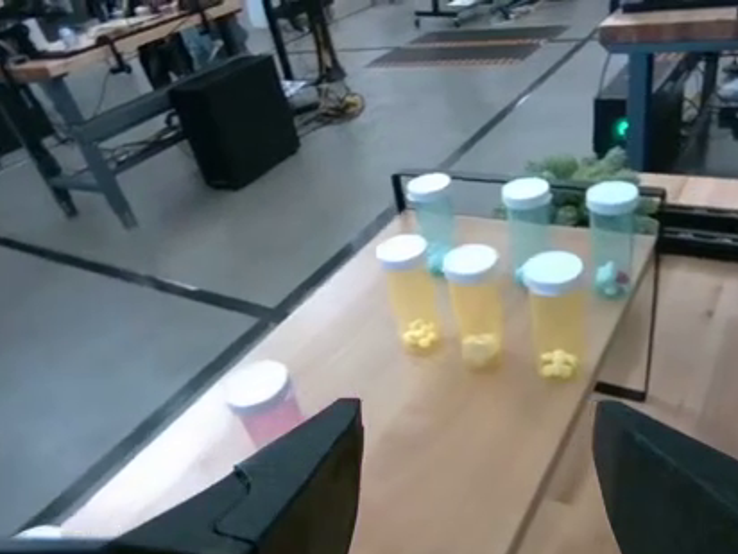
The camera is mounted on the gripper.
[request] Is the pink bottle at column 260, row 388 found on the right side of the jaws from the camera's view? True or false?
[reply] false
[request] Where does the white cap at column 550, row 269 sit, left or right, with respect to the gripper?
[reply] right
[request] Are my fingertips within 100mm of the yellow bottle at column 471, row 260? True or false?
[reply] false
[request] Give the along-axis distance from the fingertip plane to the white cap at column 550, row 269. I need it in millimeters. Number only.
[reply] 157
